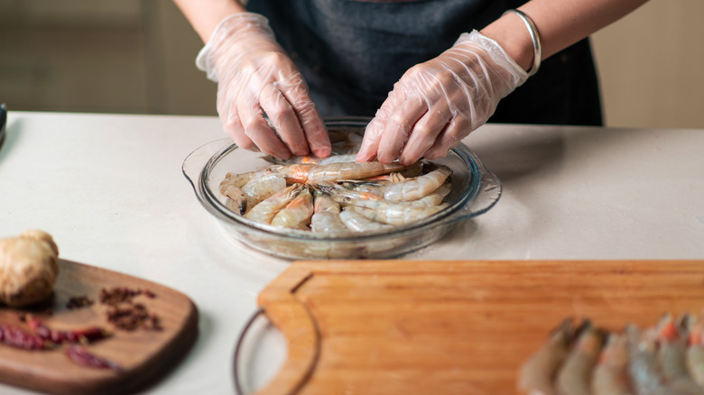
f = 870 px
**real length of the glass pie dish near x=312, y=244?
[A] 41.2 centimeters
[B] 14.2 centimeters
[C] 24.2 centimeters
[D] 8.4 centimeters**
C

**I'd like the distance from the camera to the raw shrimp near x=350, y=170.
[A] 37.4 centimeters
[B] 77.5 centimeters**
B

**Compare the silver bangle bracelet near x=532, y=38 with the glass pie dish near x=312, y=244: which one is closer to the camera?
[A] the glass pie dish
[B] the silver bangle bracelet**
A

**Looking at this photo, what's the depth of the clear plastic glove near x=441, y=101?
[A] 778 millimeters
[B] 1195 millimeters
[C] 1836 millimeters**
A

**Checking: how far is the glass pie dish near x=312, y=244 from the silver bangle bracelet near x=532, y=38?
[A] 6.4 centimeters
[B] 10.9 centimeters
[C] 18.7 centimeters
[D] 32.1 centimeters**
D

